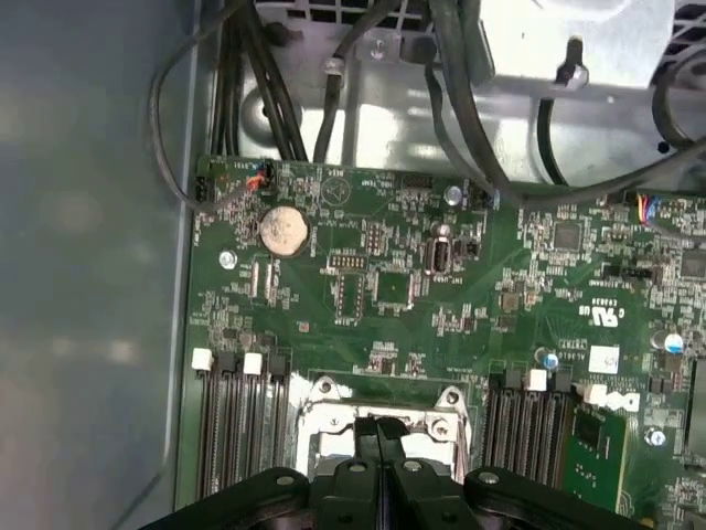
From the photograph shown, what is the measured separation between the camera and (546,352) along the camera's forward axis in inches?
7.58

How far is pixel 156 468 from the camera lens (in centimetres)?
17.7

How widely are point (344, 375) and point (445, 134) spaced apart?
118mm

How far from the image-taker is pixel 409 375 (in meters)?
0.192

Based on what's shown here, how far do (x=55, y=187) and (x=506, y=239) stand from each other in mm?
164

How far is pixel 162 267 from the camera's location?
169mm

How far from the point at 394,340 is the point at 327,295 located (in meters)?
0.035

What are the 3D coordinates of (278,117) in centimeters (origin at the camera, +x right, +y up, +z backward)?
(-3.2, 6.8, -19.5)

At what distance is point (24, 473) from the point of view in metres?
0.101

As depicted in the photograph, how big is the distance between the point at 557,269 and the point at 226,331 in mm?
147

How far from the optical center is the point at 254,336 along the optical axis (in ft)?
0.624

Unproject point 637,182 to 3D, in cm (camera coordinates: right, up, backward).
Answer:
(11.8, 3.6, -17.9)

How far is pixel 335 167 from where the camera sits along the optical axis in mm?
189

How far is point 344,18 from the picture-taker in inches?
7.33

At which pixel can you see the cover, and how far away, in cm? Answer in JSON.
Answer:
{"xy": [332, 417], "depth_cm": 18.1}

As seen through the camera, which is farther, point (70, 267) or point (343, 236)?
point (343, 236)

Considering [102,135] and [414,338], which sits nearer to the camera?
[102,135]
